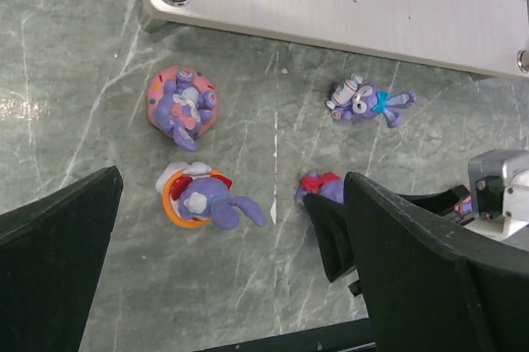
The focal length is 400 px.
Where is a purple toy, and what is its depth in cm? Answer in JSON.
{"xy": [356, 100], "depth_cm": 39.8}
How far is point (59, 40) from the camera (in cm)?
30.6
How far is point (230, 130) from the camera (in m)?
0.369
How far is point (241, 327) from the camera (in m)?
0.357
